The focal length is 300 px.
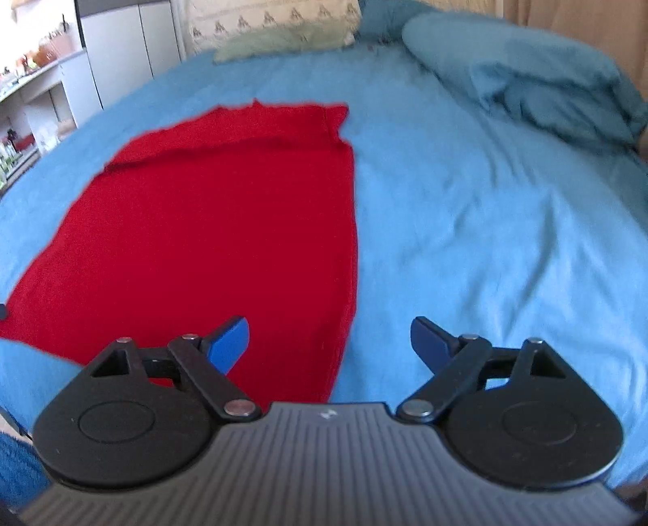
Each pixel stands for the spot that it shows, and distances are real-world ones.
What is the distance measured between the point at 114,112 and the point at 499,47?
1122mm

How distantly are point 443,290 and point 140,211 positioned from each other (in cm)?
33.8

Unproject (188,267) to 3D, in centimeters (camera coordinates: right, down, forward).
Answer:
(-12.4, 0.9, 24.8)

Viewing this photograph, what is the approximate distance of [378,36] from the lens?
1.180 meters

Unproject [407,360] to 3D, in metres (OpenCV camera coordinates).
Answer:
(0.055, 0.071, 0.194)

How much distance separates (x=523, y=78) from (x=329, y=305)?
0.588m

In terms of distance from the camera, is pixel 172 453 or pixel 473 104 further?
pixel 473 104

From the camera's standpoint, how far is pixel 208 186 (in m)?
0.330

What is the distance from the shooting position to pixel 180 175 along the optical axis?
1.167 feet

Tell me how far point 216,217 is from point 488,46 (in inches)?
24.37

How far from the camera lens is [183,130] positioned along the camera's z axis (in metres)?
0.490

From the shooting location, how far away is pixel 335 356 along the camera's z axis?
0.199 m

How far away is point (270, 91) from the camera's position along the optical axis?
65.5 centimetres

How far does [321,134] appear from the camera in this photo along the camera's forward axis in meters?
0.422

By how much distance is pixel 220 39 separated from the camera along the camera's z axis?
1346mm

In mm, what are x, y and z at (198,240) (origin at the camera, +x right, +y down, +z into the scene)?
(-124, -17, 269)

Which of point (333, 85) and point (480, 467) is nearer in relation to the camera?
point (480, 467)

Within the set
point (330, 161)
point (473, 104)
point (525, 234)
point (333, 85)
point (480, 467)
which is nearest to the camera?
point (480, 467)

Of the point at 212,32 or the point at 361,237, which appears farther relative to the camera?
the point at 212,32

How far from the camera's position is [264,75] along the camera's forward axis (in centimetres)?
82.0

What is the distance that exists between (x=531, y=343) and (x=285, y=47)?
1.426 metres

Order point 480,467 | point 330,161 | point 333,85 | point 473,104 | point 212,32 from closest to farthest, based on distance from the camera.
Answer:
point 480,467
point 330,161
point 473,104
point 333,85
point 212,32

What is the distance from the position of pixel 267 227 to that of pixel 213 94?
65.1cm
